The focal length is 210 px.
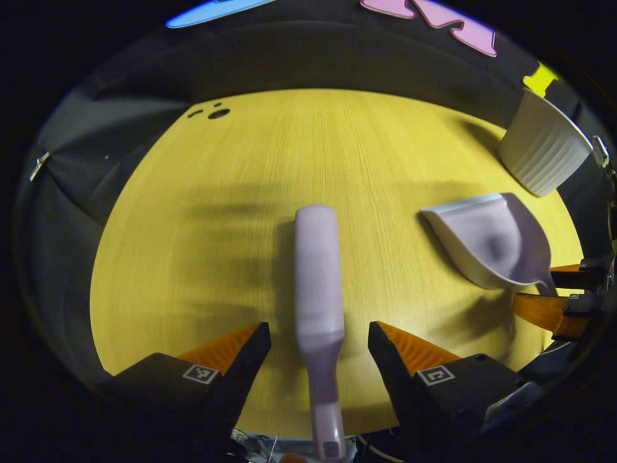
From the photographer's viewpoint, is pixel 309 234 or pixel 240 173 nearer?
pixel 309 234

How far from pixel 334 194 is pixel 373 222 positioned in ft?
0.18

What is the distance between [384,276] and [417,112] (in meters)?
0.43

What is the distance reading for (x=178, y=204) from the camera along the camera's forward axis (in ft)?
0.72

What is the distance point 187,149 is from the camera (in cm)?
27.8

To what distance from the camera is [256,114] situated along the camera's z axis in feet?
1.06

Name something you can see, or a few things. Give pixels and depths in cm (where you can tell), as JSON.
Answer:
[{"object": "yellow wooden desktop", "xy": [304, 154], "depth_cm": 25.7}, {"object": "bin", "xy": [542, 154]}, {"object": "dustpan", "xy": [490, 241], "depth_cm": 18.6}, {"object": "small lilac broom", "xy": [317, 283], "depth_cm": 13.0}]

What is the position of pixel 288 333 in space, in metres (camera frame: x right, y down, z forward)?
(-0.018, 0.097, 0.154)

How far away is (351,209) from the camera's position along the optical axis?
21.4 centimetres

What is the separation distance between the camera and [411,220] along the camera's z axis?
207 mm

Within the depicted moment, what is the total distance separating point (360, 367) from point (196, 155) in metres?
0.37

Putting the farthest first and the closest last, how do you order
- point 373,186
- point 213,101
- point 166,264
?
point 213,101 → point 373,186 → point 166,264

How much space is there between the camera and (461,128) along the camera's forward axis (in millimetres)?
334

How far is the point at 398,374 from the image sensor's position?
0.231ft

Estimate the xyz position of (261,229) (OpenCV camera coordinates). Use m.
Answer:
(-0.047, -0.002, 0.202)

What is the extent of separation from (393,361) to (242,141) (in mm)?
341

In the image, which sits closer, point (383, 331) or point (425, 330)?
point (383, 331)

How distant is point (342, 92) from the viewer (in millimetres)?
384
